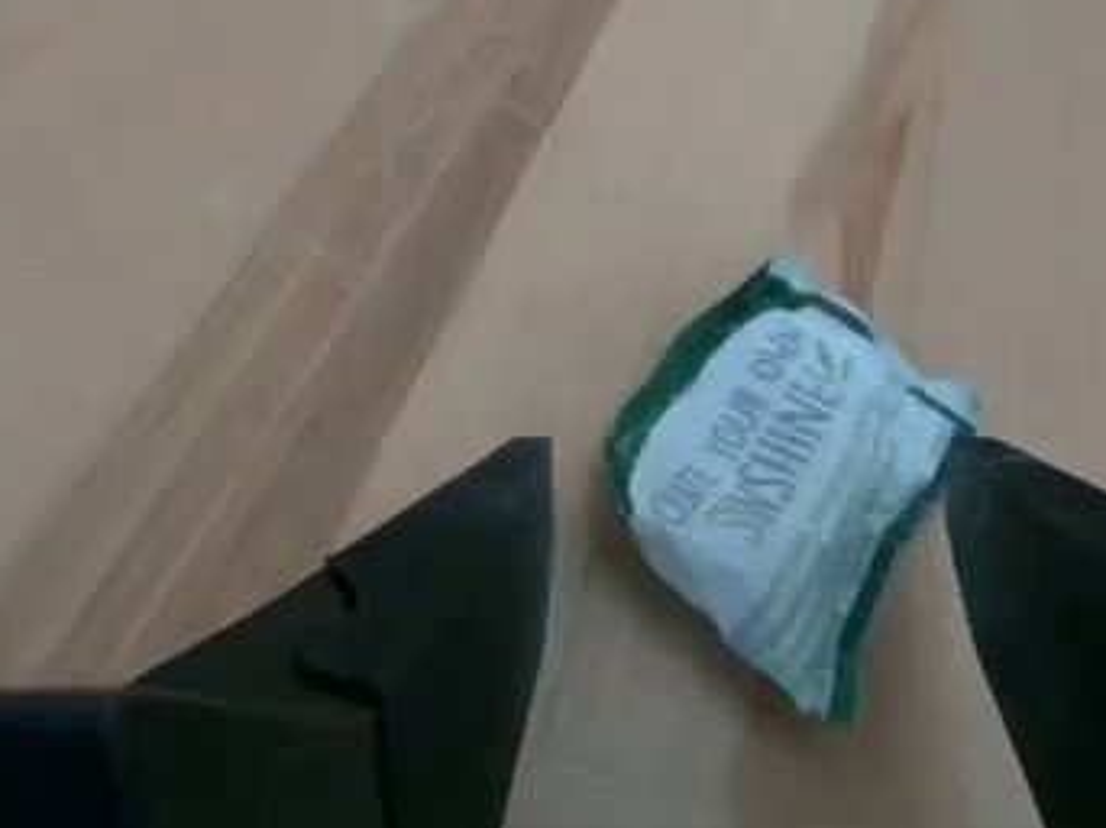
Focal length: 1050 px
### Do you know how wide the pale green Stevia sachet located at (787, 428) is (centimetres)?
Roughly 3.3 cm.

